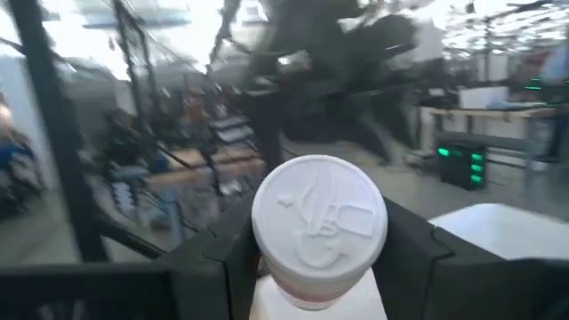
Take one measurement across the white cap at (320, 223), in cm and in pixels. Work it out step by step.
Physical span ≈ 3.9 cm
Edge pixels: (262, 253), (380, 194)
Apparent span = sqrt((380 - 262)^2 + (253 - 194)^2) = 132 px
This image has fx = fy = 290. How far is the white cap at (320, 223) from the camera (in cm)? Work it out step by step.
Distance from the camera = focal length * physical span / apparent span = 290 * 3.9 / 132 = 8.6 cm
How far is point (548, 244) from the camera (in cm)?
35.7
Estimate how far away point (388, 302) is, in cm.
8.2
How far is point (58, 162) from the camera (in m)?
0.50
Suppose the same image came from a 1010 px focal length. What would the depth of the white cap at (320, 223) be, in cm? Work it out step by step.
Distance from the camera = focal length * physical span / apparent span = 1010 * 3.9 / 132 = 29.8 cm
